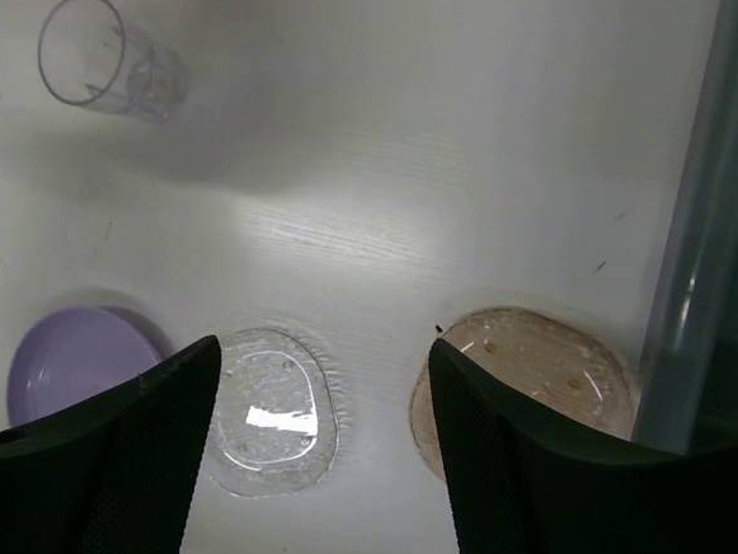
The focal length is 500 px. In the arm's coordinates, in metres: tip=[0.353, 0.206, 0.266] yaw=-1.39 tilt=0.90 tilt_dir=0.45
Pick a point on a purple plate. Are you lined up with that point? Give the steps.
Purple plate: pixel (79, 353)
Where the gripper would land if lowered vertically: (441, 305)
Gap right in the image ≈ -0.347 m
Gap up in the image ≈ -0.052 m
Image right, in the arm's axes = (cos(yaw), sin(yaw)) = (cos(-1.39), sin(-1.39)) = (0.180, -0.984)
Image up, in the arm's axes = (-sin(yaw), cos(yaw)) = (0.984, 0.180)
Move = gap right · image right + gap up · image up = -0.347 · (0.180, -0.984) + (-0.052) · (0.984, 0.180) = (-0.114, 0.332) m
Target = tip + move = (0.353, 0.206) + (-0.114, 0.332) = (0.239, 0.538) m
Distance to move = √((-0.114)² + 0.332²) = 0.351 m
Lined up (within 0.02 m)? 0.351 ≥ 0.02, so no
